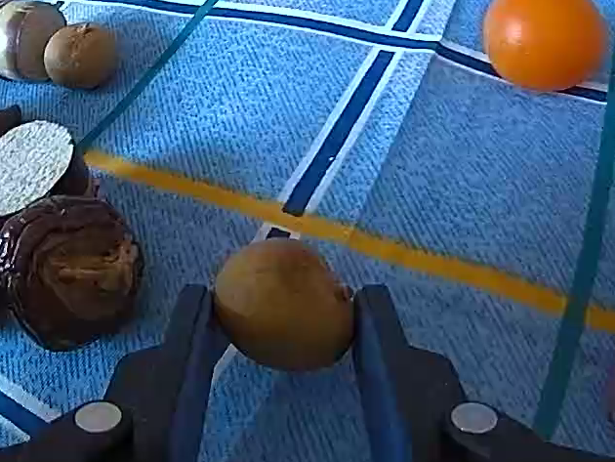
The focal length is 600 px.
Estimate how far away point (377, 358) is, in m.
0.094
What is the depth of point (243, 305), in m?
0.110
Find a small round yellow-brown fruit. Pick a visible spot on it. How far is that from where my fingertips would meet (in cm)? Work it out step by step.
Where the fingertips would meet: at (283, 312), depth ≈ 12.9 cm
Small round yellow-brown fruit: at (284, 306), depth ≈ 10.9 cm
Ahead = object depth - fingertip depth = 10.9 - 12.9 = -2.0 cm
Right of the fingertips ≈ 0.0 cm
Down from the fingertips ≈ -0.7 cm
Distance = sqrt(ahead^2 + right^2 + down^2) = sqrt((-2.0)^2 + 0.0^2 + (-0.7)^2) = 2.1 cm
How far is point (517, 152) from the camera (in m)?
0.163
